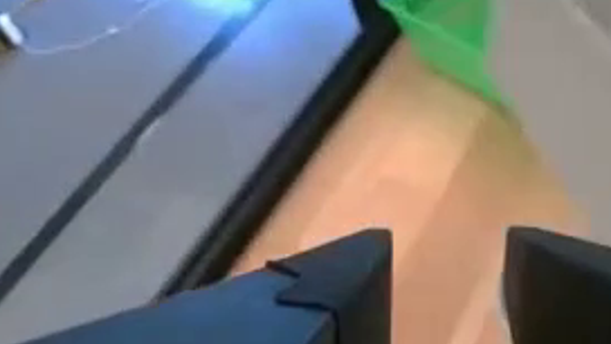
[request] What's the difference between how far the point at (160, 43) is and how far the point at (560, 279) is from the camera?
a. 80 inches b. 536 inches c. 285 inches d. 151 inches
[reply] a
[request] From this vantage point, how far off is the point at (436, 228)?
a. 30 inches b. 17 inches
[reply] b
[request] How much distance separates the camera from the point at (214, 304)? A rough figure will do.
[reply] 3 inches
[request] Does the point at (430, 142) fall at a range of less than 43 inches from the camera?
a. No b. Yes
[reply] b
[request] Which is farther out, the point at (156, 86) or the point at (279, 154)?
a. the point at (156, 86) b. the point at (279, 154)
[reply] a
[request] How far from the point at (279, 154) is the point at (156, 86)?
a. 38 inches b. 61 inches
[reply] b
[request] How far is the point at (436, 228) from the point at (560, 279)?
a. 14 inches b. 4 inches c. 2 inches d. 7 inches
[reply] a
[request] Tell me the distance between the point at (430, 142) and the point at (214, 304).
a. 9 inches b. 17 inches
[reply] b
